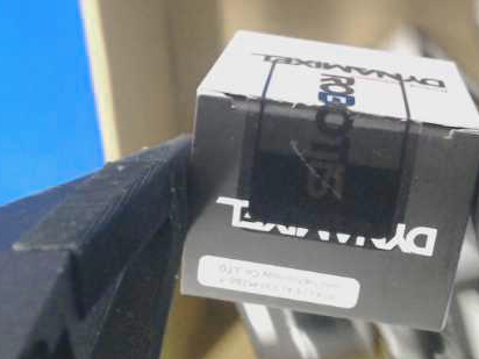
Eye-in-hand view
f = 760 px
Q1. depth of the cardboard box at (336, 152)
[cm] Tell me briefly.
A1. In this image, the depth of the cardboard box at (336, 152) is roughly 14.3 centimetres.

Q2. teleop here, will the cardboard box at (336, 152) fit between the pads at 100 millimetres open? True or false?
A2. true

